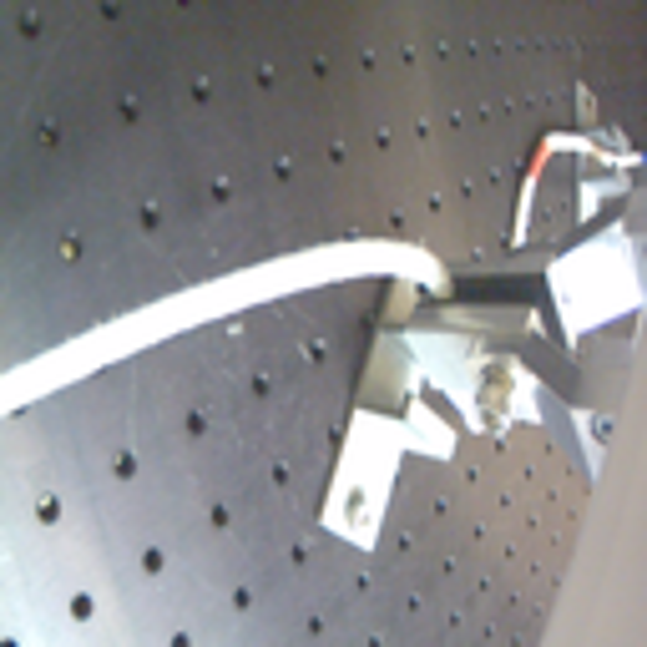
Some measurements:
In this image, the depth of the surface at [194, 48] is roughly 15.4 centimetres.
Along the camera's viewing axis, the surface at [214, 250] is 15.9 centimetres out.
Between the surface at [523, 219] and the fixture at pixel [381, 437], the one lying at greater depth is the surface at [523, 219].
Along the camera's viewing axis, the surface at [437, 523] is 22.2 centimetres out.
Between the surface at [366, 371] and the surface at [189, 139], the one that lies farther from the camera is the surface at [366, 371].
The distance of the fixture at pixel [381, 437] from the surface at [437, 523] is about 5.0 centimetres.
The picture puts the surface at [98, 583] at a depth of 13.6 centimetres.
